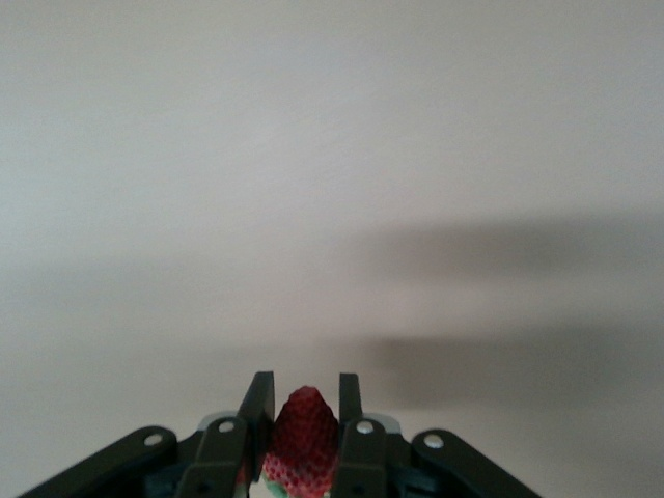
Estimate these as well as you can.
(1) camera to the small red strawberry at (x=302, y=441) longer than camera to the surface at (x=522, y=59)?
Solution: No
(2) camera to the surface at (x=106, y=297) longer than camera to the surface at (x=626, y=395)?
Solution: Yes
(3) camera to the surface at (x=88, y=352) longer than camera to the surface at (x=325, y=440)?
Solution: Yes
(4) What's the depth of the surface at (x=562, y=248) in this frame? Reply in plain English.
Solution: The surface at (x=562, y=248) sits about 19.9 centimeters away.
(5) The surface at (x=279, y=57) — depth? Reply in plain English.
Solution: Close to 21.1 centimeters.
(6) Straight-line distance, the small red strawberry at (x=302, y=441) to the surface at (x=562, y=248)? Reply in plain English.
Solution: About 15.5 centimeters, straight-line.
